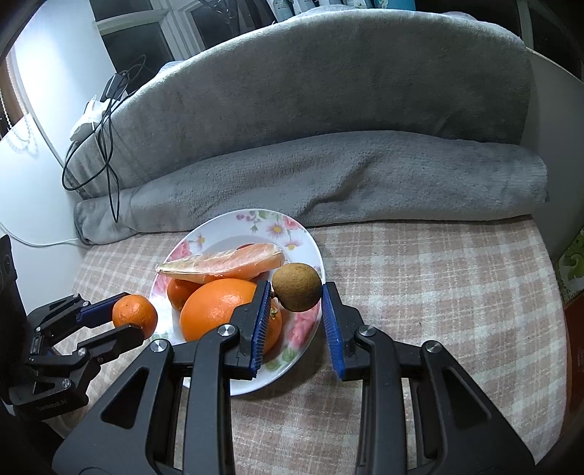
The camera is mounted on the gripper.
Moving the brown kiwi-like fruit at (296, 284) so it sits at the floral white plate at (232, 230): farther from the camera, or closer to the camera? farther
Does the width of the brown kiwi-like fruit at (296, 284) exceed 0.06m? no
